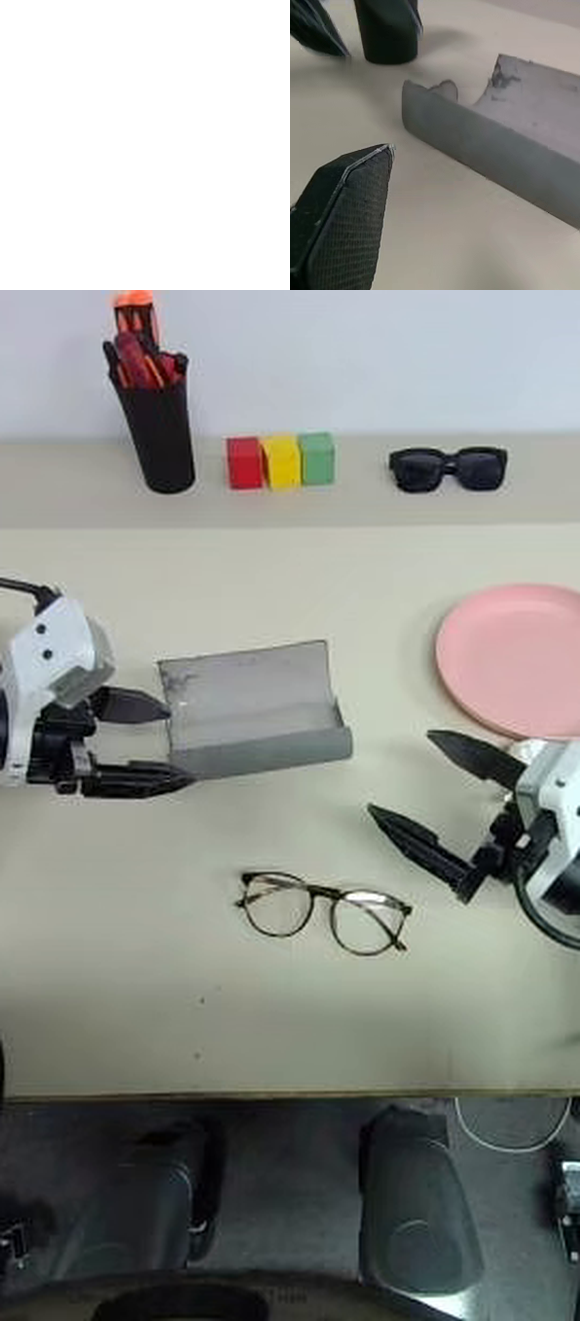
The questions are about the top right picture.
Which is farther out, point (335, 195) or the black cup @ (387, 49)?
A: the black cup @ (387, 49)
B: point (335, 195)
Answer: A
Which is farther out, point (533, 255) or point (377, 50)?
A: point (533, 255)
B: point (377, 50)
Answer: B
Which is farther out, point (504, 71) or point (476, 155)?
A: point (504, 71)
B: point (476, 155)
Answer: A
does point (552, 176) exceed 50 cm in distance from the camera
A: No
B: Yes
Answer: A
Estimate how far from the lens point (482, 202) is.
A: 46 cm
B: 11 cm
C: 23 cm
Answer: C
